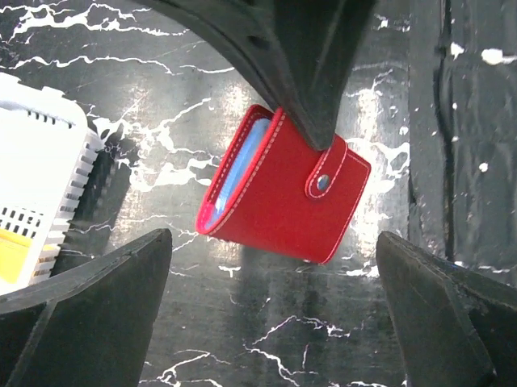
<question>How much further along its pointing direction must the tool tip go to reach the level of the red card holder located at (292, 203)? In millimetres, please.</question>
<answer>approx. 38 millimetres</answer>
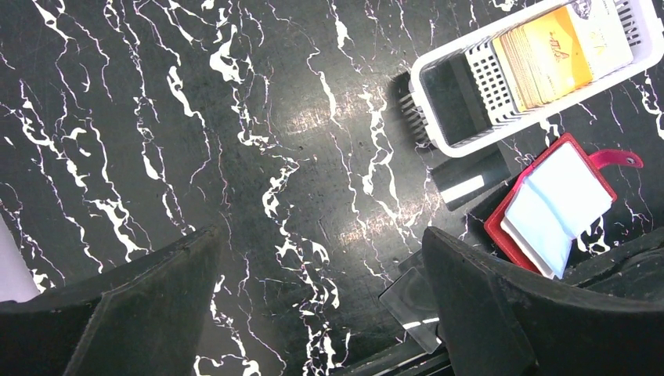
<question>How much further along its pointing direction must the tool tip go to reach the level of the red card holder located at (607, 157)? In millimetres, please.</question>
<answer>approx. 196 millimetres</answer>
